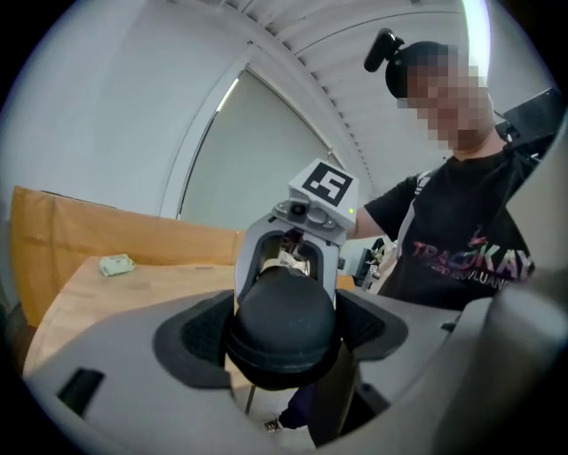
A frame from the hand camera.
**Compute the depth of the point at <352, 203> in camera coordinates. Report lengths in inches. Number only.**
5.8

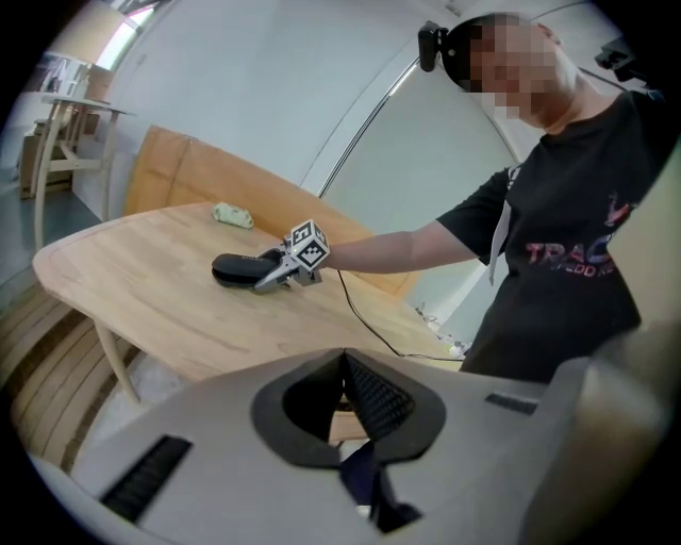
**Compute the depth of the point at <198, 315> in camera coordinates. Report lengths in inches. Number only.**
8.7

